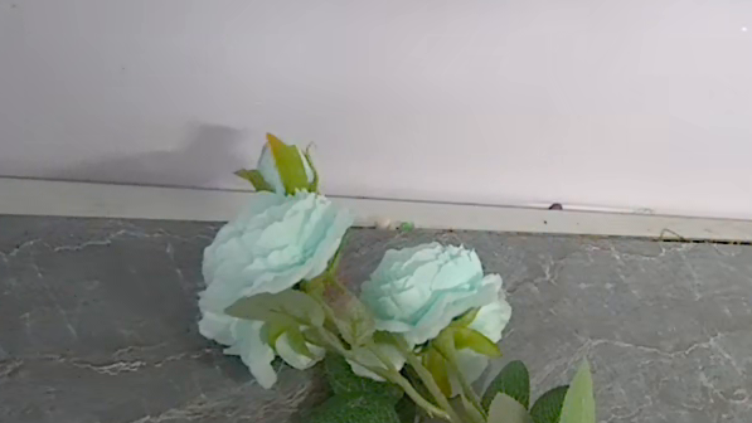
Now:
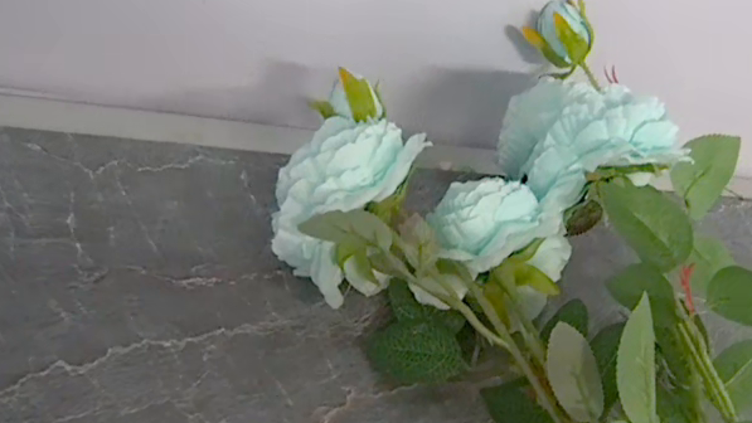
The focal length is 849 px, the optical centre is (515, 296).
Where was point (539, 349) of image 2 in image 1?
[480, 418]
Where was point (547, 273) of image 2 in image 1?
[487, 335]
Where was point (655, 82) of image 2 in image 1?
[594, 128]
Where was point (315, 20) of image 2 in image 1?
[242, 85]
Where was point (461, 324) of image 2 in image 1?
[399, 395]
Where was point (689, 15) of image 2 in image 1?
[624, 66]
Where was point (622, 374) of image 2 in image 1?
out of view
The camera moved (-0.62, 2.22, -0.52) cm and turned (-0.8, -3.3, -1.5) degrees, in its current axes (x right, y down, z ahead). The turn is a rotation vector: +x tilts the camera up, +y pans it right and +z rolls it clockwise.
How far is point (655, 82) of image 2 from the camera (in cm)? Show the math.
Same point in image 1: (594, 128)
Lens distortion: small, but non-square pixels can throw off triangulation
Depth ≈ 52.2 cm
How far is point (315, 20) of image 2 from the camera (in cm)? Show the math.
Same point in image 1: (242, 85)
Lens distortion: small, but non-square pixels can throw off triangulation
Depth ≈ 39.6 cm
